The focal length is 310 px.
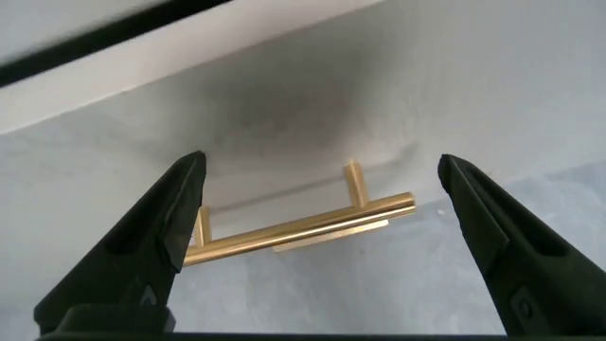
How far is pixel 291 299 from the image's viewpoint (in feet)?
1.99

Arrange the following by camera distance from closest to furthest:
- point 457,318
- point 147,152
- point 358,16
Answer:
1. point 358,16
2. point 147,152
3. point 457,318

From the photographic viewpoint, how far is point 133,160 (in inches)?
6.05

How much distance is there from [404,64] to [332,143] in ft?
0.20

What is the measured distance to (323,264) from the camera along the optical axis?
2.003 ft

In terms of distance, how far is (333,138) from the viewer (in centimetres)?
17.7

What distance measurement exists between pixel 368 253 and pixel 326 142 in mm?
466

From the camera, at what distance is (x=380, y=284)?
571mm

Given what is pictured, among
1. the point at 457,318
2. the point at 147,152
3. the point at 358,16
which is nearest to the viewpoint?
the point at 358,16

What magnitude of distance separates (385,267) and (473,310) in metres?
0.16

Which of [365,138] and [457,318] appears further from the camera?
[457,318]

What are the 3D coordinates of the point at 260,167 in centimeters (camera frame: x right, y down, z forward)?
(-2.4, -0.2, 18.8)

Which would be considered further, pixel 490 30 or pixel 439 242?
pixel 439 242

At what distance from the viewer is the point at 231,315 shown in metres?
0.63

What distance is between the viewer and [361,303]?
0.57 m

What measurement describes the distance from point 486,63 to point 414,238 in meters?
0.49

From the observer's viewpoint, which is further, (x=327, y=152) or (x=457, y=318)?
(x=457, y=318)

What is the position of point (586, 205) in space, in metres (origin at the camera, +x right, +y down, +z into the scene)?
(0.493, 0.060, 0.523)

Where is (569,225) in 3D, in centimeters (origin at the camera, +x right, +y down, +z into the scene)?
(46.1, 9.5, 52.0)

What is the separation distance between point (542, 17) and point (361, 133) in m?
0.09

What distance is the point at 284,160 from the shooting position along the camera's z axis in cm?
18.7

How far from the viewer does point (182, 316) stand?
65.0 centimetres

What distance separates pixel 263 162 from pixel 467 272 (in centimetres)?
51.2
